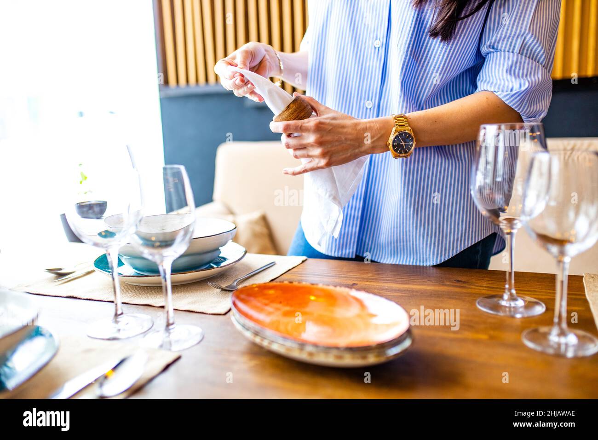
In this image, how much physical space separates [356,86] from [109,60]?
2846mm

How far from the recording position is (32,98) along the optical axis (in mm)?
3422

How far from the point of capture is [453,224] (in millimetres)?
1100

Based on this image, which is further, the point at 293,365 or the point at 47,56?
the point at 47,56

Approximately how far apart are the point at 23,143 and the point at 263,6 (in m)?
2.08

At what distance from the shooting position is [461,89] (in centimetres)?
110

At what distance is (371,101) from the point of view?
117 centimetres

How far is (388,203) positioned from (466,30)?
409mm

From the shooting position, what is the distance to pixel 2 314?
0.62 meters

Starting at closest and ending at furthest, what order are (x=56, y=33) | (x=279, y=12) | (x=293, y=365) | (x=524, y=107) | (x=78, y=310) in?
1. (x=293, y=365)
2. (x=78, y=310)
3. (x=524, y=107)
4. (x=279, y=12)
5. (x=56, y=33)

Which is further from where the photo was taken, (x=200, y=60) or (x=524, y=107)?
(x=200, y=60)

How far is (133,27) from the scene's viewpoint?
3287 mm

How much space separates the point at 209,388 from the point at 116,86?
11.2ft

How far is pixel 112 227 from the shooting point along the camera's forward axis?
64 centimetres

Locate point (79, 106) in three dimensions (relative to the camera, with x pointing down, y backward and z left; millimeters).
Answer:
(-834, -3520, 1612)

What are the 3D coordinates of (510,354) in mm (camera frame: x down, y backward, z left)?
(156, -554, -244)

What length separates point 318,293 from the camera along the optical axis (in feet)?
2.19

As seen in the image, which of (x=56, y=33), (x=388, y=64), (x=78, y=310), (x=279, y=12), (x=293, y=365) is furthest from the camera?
(x=56, y=33)

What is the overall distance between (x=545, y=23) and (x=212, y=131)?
224cm

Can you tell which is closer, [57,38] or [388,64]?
[388,64]

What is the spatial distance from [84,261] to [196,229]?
26 centimetres

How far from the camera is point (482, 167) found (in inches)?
25.6
